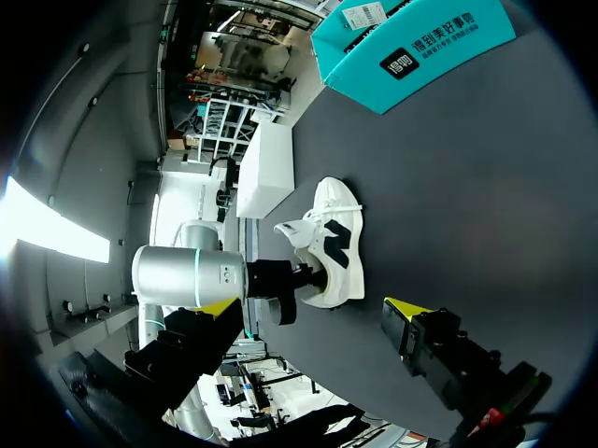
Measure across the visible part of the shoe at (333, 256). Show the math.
Real span ≈ 21.2 cm
Edges: (313, 205), (350, 297)
Apparent span = √((350 − 313)² + (297 − 205)²) = 99 px
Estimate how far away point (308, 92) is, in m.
2.388
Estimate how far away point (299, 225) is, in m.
0.389
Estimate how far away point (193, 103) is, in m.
2.425
